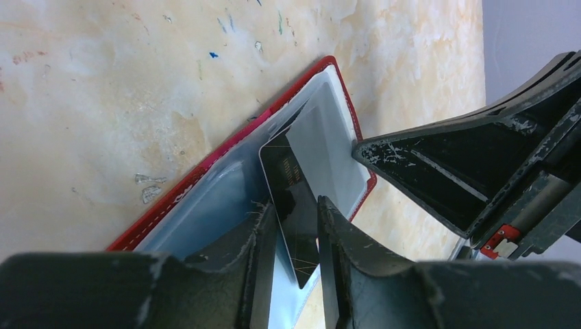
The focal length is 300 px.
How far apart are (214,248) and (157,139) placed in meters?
0.056

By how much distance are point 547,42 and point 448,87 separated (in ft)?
0.703

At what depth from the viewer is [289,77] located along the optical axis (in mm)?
160

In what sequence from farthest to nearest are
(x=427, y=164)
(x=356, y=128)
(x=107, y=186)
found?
(x=356, y=128), (x=427, y=164), (x=107, y=186)

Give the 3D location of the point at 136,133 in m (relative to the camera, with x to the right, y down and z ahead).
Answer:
(-0.060, -0.012, 0.110)

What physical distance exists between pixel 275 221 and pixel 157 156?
55 millimetres

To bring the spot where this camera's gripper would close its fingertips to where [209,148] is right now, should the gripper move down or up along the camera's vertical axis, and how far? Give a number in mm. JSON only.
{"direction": "up", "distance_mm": 26}

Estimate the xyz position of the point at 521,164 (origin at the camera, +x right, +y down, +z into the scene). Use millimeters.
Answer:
(106, 0, 138)

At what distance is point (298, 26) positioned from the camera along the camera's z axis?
0.528 ft

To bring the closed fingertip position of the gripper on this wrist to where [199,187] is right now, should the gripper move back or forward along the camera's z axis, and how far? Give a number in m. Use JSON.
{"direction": "back", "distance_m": 0.020}

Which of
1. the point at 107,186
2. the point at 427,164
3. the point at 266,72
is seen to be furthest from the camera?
the point at 427,164

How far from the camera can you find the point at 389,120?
0.238 meters

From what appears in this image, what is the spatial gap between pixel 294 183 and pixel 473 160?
0.316ft

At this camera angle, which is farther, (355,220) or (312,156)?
(355,220)

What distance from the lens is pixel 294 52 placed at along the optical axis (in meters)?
0.161

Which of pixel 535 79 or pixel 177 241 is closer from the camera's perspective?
pixel 177 241

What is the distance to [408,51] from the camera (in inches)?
9.84

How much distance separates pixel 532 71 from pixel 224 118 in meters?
0.493

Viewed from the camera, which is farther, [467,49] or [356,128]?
[467,49]

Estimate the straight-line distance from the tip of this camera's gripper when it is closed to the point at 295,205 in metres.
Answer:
0.007

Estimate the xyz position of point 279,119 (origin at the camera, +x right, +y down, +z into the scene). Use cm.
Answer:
(-0.8, -2.3, 15.4)

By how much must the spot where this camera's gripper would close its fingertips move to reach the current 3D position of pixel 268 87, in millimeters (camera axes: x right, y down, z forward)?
(-14, -59, 1)

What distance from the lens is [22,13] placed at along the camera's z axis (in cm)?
8.6

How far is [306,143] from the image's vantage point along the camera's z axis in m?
0.162

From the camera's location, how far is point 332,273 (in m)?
0.076

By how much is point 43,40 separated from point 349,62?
0.157 metres

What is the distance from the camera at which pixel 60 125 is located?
9.4 cm
